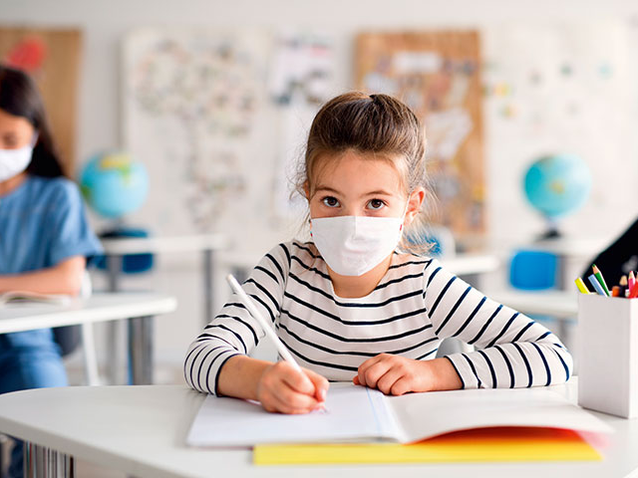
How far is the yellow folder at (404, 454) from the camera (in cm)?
70.8
